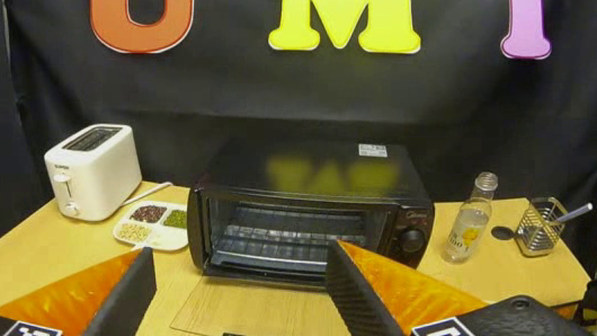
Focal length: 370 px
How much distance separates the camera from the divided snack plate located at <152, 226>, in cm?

~62.0 cm

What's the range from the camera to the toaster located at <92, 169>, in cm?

~57.6 cm

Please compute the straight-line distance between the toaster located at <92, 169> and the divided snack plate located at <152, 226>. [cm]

~16.1 cm

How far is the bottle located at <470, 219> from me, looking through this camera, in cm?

~52.1 cm

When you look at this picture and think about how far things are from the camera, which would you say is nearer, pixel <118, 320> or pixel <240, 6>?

Pixel <118, 320>

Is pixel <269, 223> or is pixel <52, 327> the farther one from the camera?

Pixel <269, 223>

